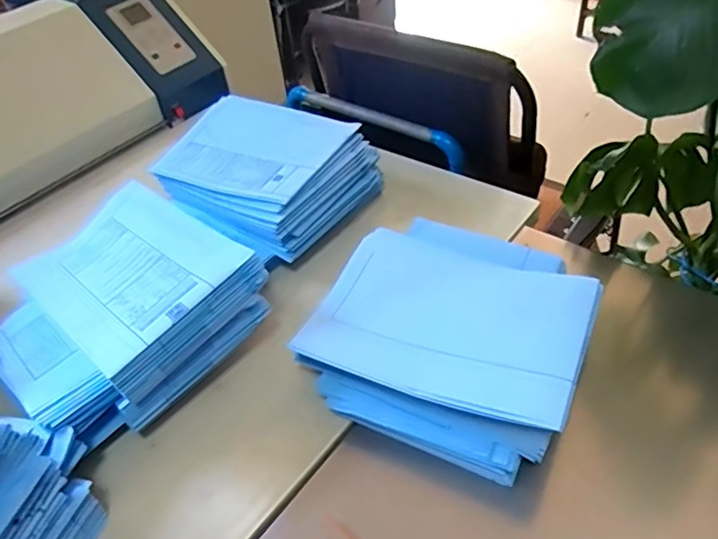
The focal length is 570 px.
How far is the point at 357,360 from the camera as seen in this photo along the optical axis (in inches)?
25.12

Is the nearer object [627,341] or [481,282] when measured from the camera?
[481,282]

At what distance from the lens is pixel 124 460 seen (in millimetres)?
666

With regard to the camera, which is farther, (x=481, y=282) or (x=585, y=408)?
(x=585, y=408)

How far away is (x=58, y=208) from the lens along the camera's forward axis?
1.096m

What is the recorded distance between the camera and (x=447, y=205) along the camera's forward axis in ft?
3.350

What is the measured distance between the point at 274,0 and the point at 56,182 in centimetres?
157.1

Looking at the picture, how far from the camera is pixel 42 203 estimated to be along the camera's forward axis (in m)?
1.088

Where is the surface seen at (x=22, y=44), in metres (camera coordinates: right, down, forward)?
(-0.668, -0.446, 1.139)

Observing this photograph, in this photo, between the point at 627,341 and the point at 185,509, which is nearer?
the point at 185,509

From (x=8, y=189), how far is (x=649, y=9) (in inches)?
41.56

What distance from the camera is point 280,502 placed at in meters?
0.611

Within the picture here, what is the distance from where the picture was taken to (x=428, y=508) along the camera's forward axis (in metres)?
0.701

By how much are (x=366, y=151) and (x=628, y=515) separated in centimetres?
106.5

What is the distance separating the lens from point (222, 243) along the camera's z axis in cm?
67.9

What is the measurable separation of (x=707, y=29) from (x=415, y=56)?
0.478 meters

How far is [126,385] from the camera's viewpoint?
609 millimetres

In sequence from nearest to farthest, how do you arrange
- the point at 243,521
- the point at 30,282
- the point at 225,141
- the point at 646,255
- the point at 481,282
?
the point at 243,521
the point at 481,282
the point at 30,282
the point at 225,141
the point at 646,255

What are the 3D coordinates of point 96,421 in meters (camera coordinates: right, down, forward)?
(-0.294, 0.170, 0.642)

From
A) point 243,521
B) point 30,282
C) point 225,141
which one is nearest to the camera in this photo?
point 243,521

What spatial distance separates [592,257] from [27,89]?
3.857 ft

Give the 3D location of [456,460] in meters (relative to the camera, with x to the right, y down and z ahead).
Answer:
(0.105, 0.205, 0.618)

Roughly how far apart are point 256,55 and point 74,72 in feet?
1.304
